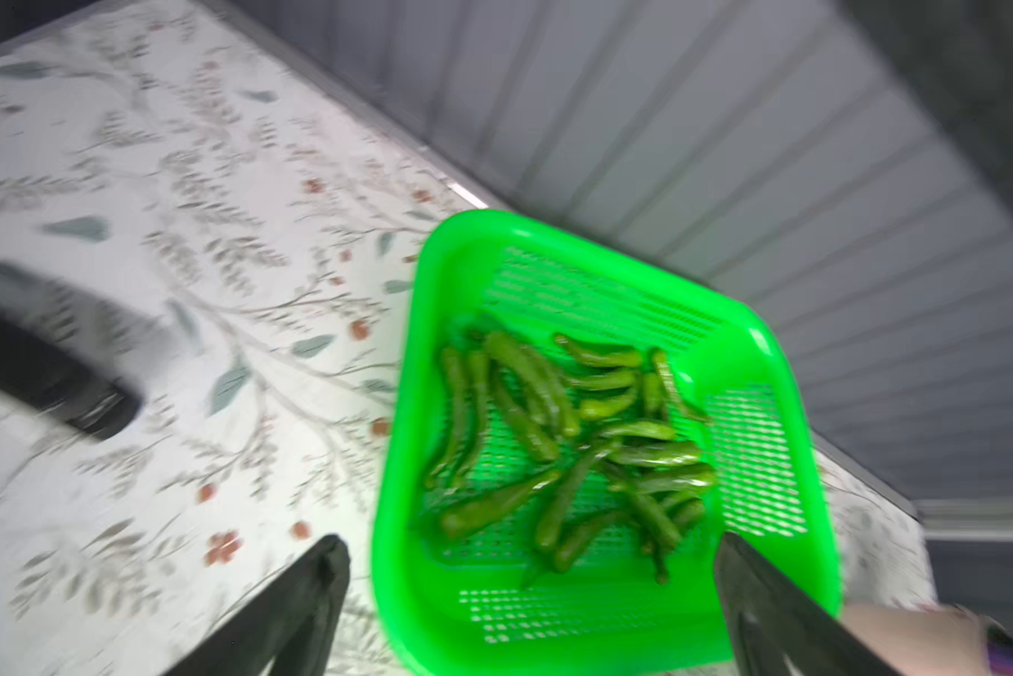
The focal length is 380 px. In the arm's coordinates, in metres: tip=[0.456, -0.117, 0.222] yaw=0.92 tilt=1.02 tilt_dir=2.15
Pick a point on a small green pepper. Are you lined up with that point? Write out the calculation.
Small green pepper: pixel (488, 508)
Going straight down, the gripper lands at: (413, 547)
Gap right in the picture ~ 0.064 m
Gap up in the picture ~ 0.021 m
Picture right, in the arm's axes = (cos(yaw), sin(yaw)) = (cos(0.92), sin(0.92)) = (0.606, 0.796)
Picture up, in the arm's axes = (-sin(yaw), cos(yaw)) = (-0.796, 0.606)
Move = gap right * picture right + gap up * picture up = 0.064 * (0.606, 0.796) + 0.021 * (-0.796, 0.606) = (0.022, 0.064) m
New position = tip + move = (0.456, -0.117) + (0.022, 0.064) = (0.478, -0.053) m
Length of the move = sqrt(0.022**2 + 0.064**2) = 0.068 m
Lined up (within 0.02 m)? 0.068 >= 0.02, so no
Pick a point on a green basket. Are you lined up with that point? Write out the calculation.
Green basket: pixel (593, 621)
Going straight down, the gripper lands at: (413, 547)
Gap right in the picture ~ 0.122 m
Gap up in the picture ~ -0.041 m
Picture right, in the arm's axes = (cos(yaw), sin(yaw)) = (cos(0.92), sin(0.92)) = (0.606, 0.796)
Picture up, in the arm's axes = (-sin(yaw), cos(yaw)) = (-0.796, 0.606)
Move = gap right * picture right + gap up * picture up = 0.122 * (0.606, 0.796) + (-0.041) * (-0.796, 0.606) = (0.107, 0.072) m
New position = tip + move = (0.456, -0.117) + (0.107, 0.072) = (0.563, -0.045) m
Length of the move = sqrt(0.107**2 + 0.072**2) = 0.129 m
Lined up (within 0.02 m)? 0.129 >= 0.02, so no
